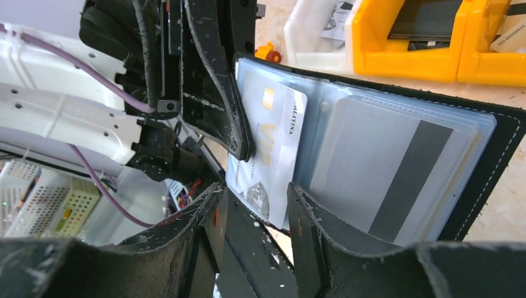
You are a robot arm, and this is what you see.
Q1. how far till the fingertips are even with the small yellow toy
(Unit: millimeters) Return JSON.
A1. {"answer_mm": 397}

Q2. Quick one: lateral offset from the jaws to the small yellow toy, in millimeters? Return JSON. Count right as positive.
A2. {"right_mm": 6}

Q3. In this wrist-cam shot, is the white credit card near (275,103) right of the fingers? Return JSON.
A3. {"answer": true}

